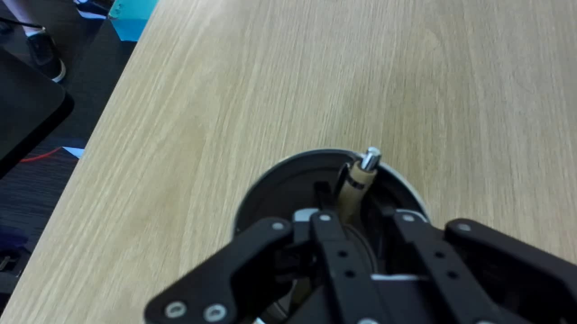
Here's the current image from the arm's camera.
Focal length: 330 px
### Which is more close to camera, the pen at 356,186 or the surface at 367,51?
Should be the pen at 356,186.

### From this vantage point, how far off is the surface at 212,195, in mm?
Looks like 267 mm.

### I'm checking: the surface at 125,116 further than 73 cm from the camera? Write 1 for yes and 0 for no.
0

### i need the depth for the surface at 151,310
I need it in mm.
Around 81 mm.

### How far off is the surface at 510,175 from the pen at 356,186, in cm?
Around 18.5 cm, point to point.

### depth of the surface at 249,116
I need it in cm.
Somewhere near 29.7 cm.

